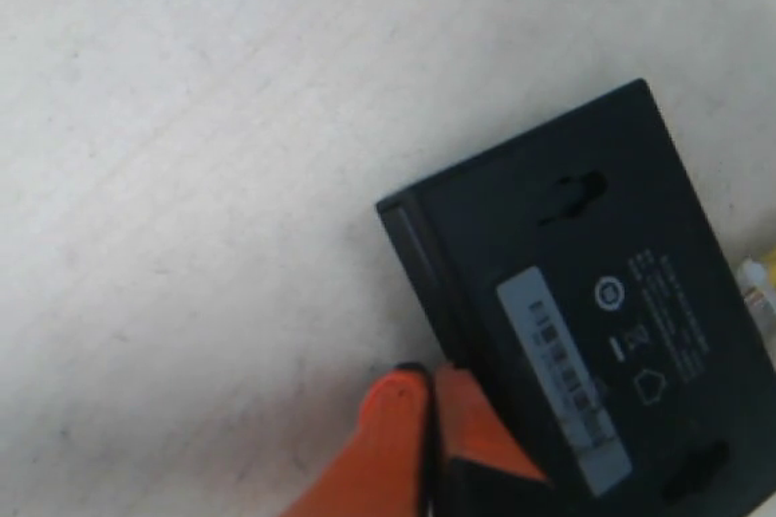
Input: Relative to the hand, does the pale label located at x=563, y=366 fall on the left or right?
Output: Right for the pale label located at x=563, y=366.
